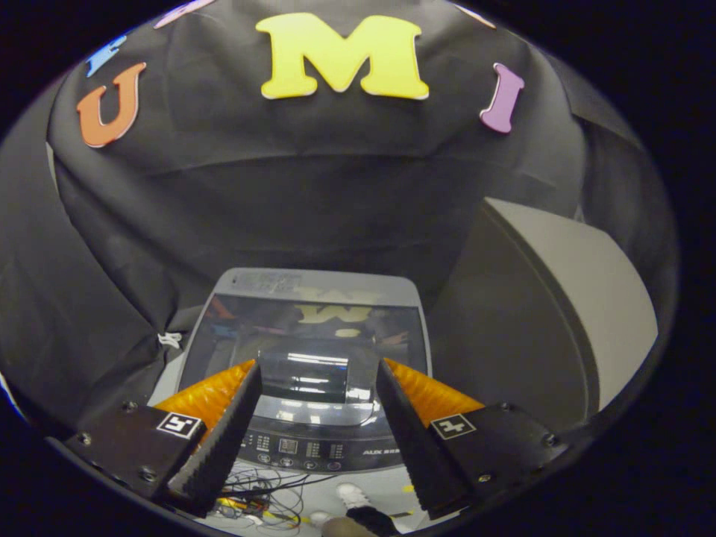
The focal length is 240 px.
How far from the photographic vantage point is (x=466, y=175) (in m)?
0.57

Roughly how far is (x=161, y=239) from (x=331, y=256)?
55.9 cm

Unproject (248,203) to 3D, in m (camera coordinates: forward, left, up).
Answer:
(0.546, 0.273, 0.191)

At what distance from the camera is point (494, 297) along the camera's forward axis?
0.26 m

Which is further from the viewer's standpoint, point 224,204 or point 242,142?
point 224,204

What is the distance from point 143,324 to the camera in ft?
2.33

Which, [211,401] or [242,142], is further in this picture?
[242,142]

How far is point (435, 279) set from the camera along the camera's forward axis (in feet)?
2.91

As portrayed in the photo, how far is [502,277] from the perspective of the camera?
247 millimetres

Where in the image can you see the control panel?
(303, 450)

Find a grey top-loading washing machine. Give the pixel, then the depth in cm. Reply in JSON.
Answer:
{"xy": [318, 285], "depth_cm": 37.8}

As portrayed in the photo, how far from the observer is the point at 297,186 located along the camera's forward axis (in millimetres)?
533

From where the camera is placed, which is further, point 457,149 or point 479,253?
point 457,149

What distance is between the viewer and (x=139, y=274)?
2.049ft

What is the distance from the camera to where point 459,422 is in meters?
0.07

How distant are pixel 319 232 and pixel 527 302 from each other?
21.91 inches

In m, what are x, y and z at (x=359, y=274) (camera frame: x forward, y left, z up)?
(0.402, -0.002, -0.012)

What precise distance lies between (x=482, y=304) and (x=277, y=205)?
1.706 feet

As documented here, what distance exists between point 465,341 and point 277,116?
59.8 centimetres
